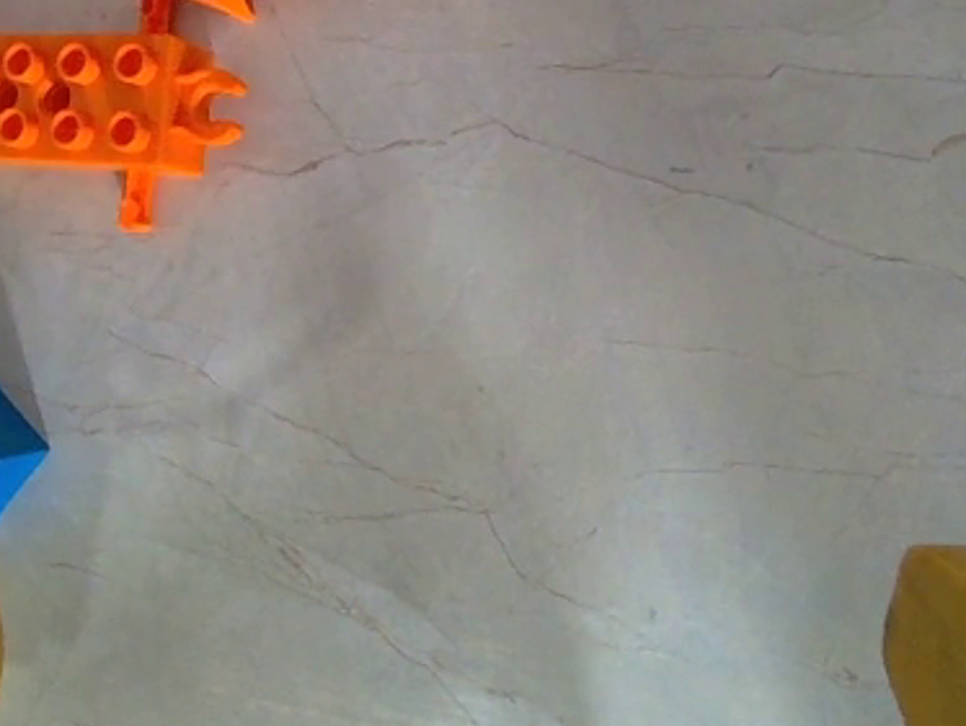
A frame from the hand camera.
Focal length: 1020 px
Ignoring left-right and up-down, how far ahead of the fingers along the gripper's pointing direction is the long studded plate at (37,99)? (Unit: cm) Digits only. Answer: 16.7
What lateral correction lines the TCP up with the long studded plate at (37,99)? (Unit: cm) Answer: left: 9.7
